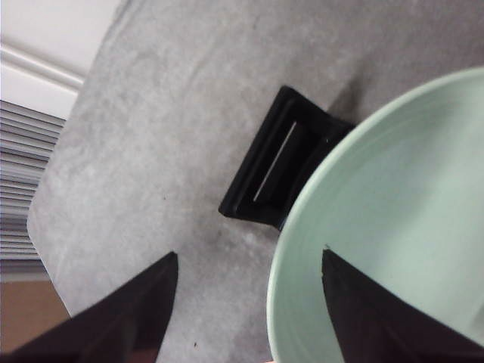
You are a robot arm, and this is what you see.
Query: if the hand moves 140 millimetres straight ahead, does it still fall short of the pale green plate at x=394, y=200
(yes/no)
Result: No.
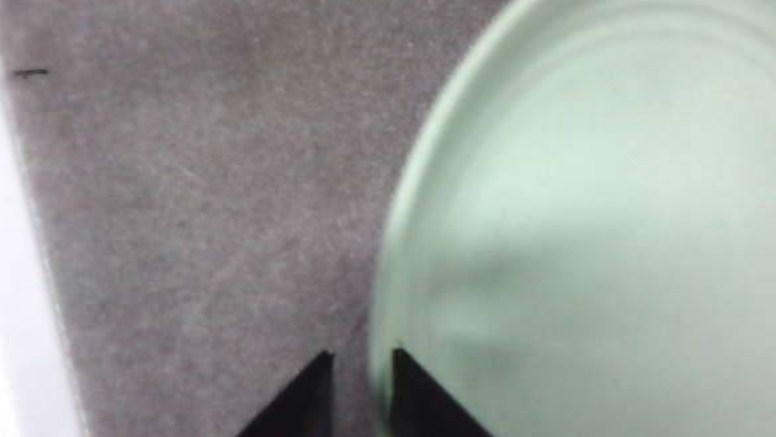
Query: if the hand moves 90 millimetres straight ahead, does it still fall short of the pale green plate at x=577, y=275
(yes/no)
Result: No.
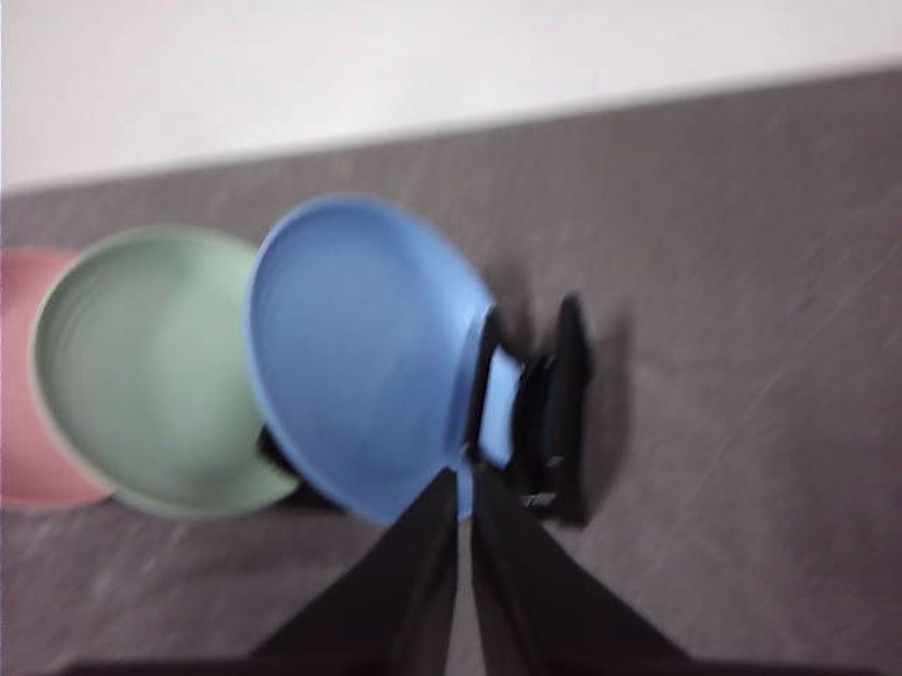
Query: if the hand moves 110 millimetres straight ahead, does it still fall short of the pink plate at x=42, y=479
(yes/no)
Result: Yes.
